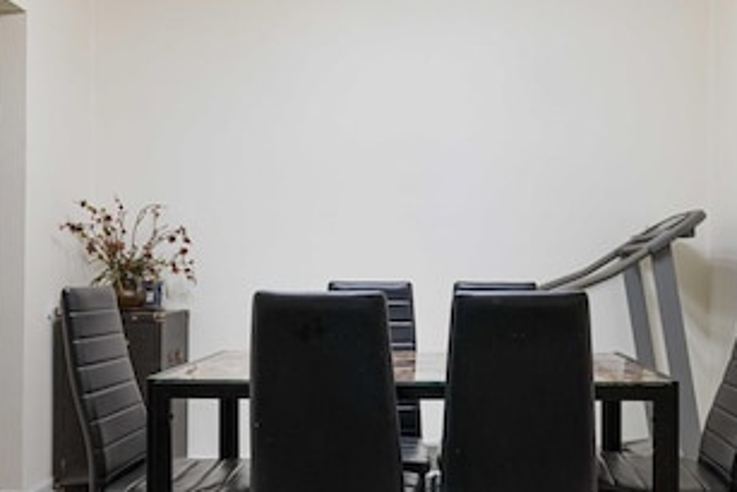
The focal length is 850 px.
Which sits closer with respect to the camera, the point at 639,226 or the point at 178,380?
the point at 178,380

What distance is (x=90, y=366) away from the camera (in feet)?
7.50

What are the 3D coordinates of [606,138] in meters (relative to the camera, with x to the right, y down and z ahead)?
(1.19, -0.54, 4.21)

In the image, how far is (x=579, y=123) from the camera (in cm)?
422

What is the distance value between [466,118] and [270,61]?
1.03 meters

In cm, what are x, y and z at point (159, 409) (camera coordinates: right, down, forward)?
(-50, 39, 205)

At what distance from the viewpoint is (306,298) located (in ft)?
6.16

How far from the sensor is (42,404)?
12.5 feet

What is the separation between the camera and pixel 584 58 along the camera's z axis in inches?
167

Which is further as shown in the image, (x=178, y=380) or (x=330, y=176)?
(x=330, y=176)

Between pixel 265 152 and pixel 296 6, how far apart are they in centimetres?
75

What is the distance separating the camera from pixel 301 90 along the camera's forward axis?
14.2 ft

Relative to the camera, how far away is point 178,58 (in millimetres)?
4387

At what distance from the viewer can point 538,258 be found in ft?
13.8

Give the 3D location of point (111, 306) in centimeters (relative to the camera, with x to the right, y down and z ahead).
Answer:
(-75, 18, 254)

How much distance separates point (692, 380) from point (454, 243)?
4.28 ft

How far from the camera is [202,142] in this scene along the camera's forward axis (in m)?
4.37

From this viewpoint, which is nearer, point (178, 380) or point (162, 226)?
point (178, 380)

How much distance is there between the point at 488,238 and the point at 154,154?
173 cm

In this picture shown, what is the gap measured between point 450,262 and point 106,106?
6.22 ft

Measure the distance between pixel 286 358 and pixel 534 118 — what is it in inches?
106
